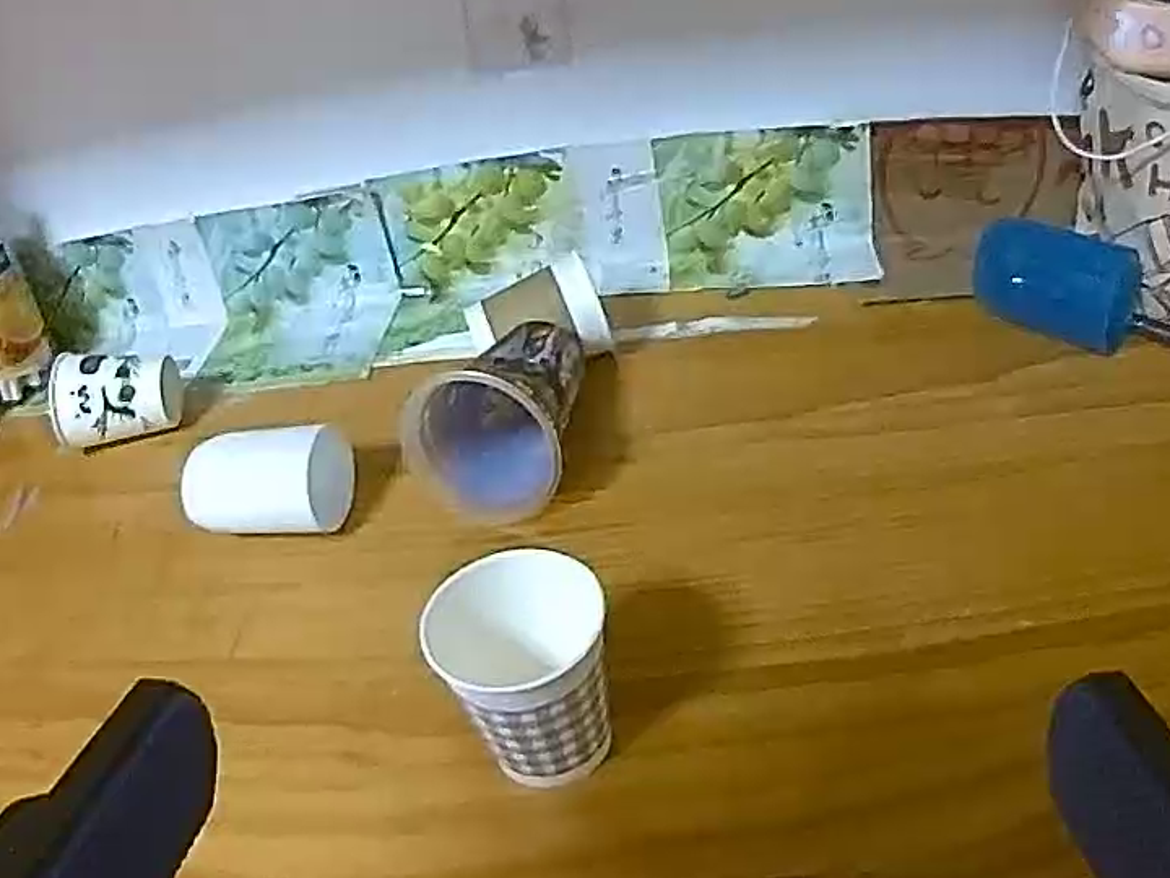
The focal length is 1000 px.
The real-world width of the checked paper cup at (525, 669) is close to 7 cm.
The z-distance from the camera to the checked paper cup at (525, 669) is 38 cm.
